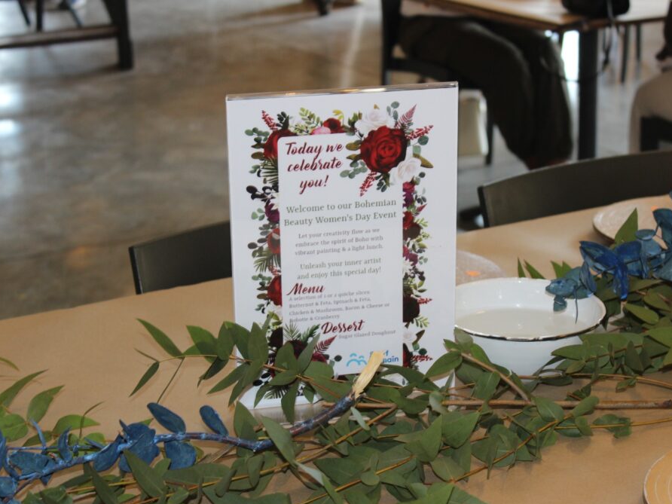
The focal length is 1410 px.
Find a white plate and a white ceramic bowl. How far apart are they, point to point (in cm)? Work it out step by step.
White plate: at (643, 212), depth ≈ 182.8 cm
White ceramic bowl: at (521, 321), depth ≈ 145.6 cm
Offset in the image plane ≈ 23.9 cm
Depth offset = 182.8 − 145.6 = 37.2 cm
Distance = √(offset in the image plane² + depth offset²) = √(23.9² + 37.2²) = 44.2 cm
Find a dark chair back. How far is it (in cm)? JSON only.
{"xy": [589, 184], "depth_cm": 206.0}
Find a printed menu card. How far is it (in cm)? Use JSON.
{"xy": [345, 220], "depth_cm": 131.0}
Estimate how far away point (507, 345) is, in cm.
134.2
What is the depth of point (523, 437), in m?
1.264
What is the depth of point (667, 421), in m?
1.348
